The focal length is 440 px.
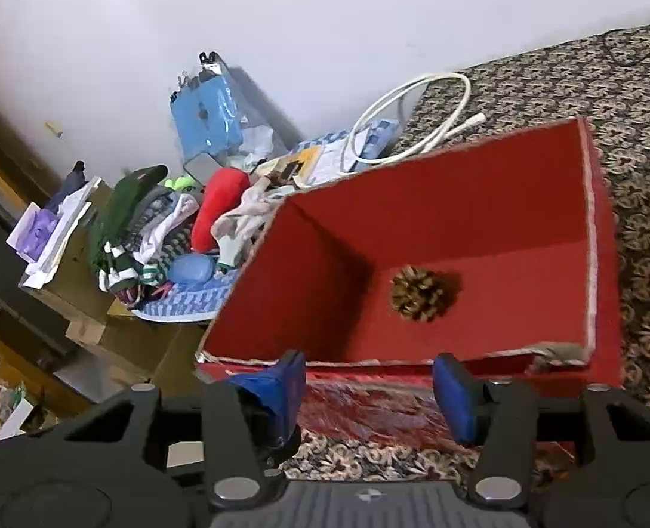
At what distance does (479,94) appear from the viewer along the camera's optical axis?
602mm

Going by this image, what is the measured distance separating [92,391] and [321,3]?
291.7 centimetres

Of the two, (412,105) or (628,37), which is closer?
(628,37)

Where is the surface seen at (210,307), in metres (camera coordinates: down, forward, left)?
(0.072, 0.721, 0.191)

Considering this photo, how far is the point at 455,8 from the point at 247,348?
59.7 cm

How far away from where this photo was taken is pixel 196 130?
98.9 centimetres

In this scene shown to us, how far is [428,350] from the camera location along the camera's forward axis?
1.236ft

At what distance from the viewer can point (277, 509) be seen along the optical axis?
54mm

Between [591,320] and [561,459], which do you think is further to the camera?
[561,459]

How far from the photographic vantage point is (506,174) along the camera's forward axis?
320 mm

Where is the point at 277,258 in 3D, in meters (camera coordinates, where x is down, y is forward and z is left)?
(-0.005, 0.424, 0.046)

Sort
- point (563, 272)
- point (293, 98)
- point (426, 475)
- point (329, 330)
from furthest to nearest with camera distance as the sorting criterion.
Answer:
point (293, 98) → point (329, 330) → point (563, 272) → point (426, 475)

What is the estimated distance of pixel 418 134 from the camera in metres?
0.639

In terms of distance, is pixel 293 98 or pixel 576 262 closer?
pixel 576 262

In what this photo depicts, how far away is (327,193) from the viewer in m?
0.420

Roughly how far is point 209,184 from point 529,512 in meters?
0.826

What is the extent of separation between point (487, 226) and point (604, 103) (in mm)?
246

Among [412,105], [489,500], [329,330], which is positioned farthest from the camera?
[412,105]

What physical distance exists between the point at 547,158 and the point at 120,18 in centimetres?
106.4

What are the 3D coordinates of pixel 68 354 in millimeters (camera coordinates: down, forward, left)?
(798, 3378, 2256)

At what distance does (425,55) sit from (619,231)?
519 mm

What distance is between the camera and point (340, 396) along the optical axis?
26.4cm

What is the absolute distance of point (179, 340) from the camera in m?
1.354
